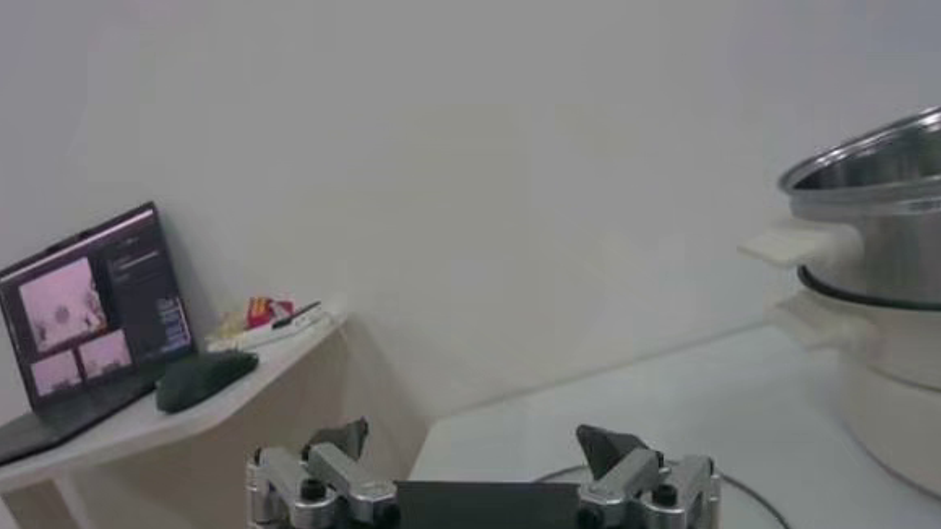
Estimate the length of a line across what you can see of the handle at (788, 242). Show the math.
True size ≈ 7.7 cm
Endpoints: (747, 242), (862, 242)
Apparent size = 862 - 747 = 115 px
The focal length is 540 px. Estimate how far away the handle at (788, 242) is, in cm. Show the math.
Depth = focal length * true size / apparent size = 540 * 7.7 / 115 = 36.2 cm
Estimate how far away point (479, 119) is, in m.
0.699
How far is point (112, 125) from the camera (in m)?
0.810
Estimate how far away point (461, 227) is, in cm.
74.0
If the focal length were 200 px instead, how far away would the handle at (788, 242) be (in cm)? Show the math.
Depth = focal length * true size / apparent size = 200 * 7.7 / 115 = 13.4 cm
